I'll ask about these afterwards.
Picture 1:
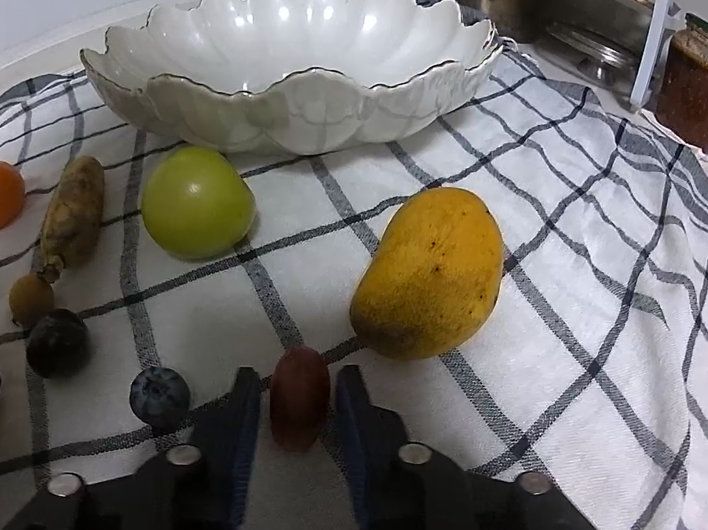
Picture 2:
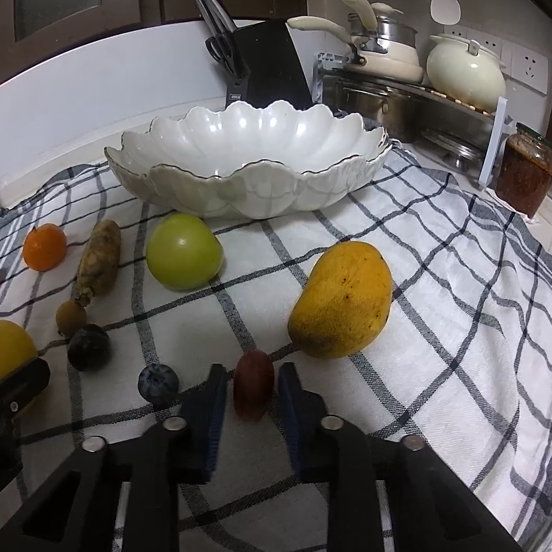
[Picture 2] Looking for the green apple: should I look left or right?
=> left
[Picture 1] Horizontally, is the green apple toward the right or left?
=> left
